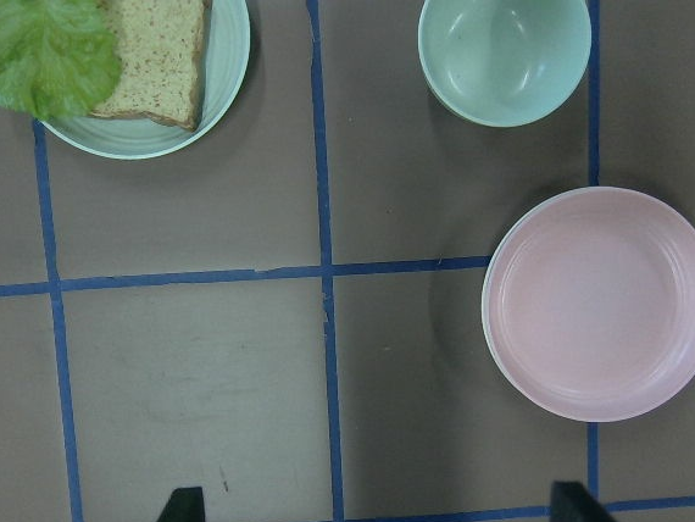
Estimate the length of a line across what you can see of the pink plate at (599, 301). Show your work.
True size ≈ 20.1 cm
Edge pixels: (599, 187), (599, 420)
Size in pixels = 420 − 187 = 233 px
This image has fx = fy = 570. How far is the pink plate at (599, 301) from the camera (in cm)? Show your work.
Depth = focal length × true size ÷ size in pixels = 570 × 20.1 ÷ 233 = 49.2 cm
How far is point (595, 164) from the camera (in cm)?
50.2
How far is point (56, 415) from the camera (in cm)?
51.1
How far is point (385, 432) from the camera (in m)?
0.522
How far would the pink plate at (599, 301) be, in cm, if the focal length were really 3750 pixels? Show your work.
Depth = focal length × true size ÷ size in pixels = 3750 × 20.1 ÷ 233 = 323.5 cm
